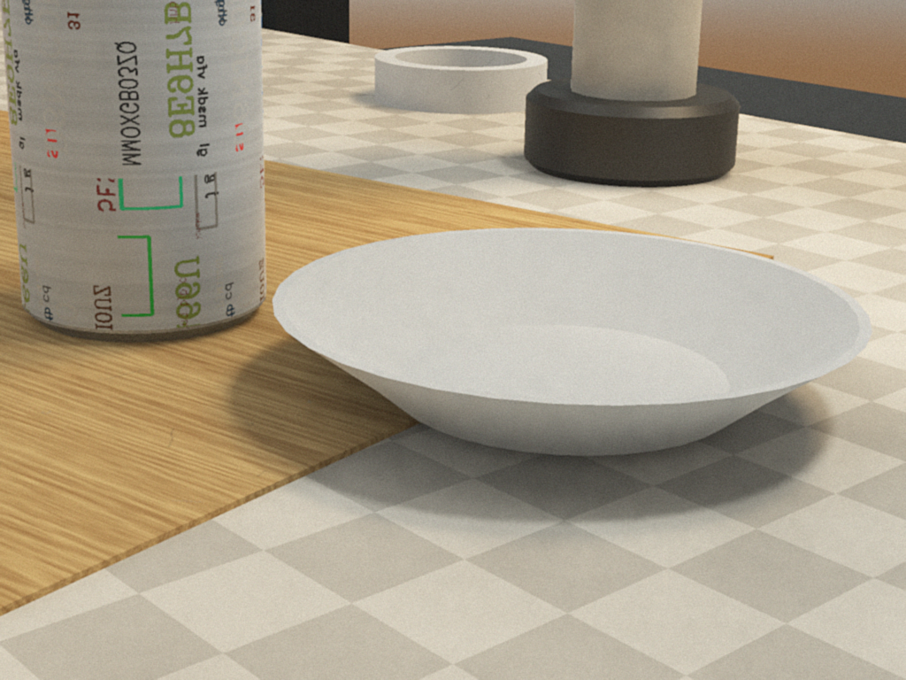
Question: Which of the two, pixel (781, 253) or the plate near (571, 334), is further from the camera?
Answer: Pixel (781, 253)

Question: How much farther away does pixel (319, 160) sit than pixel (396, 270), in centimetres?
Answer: 24.9 centimetres

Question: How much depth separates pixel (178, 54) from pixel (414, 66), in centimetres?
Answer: 41.0 centimetres

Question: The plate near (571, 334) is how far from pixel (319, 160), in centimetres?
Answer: 28.5 centimetres

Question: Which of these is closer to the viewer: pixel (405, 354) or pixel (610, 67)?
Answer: Pixel (405, 354)

